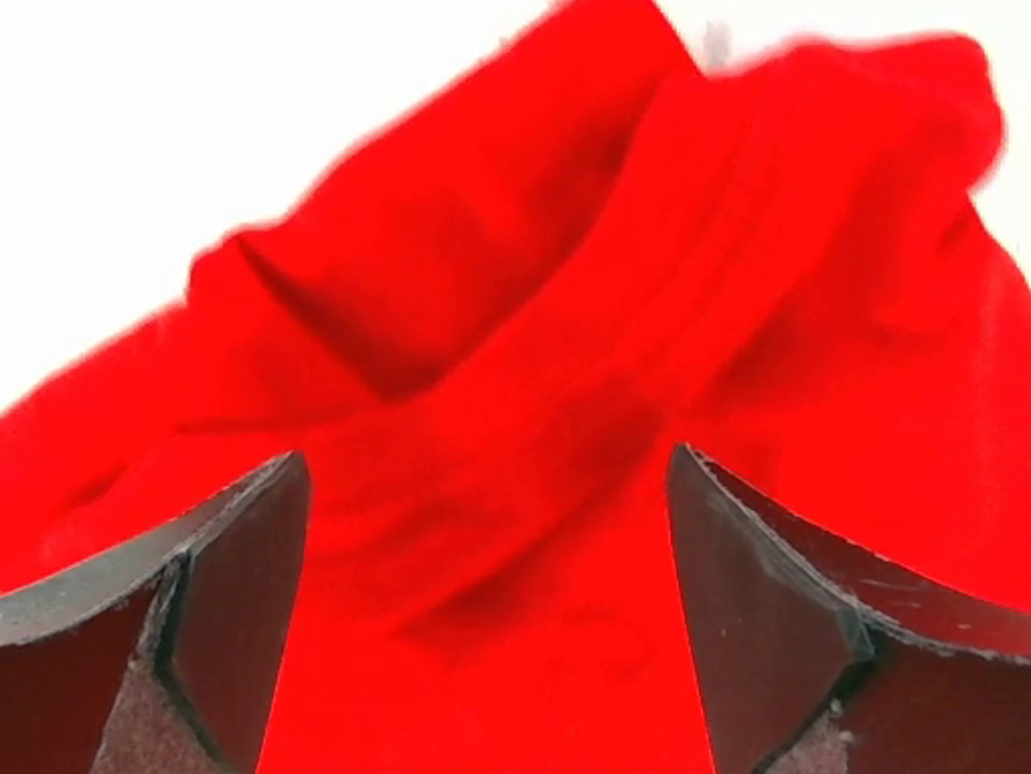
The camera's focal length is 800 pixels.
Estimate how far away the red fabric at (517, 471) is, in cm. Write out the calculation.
True span ≈ 14.3 cm
Edges: (319, 185), (704, 740)
Span in pixels = √((704 − 319)² + (740 − 185)²) = 675 px
Distance from the camera = focal length × true span / span in pixels = 800 × 14.3 / 675 = 16.9 cm
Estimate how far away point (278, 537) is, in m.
0.128
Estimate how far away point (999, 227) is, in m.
0.177
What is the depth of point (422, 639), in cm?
16.9
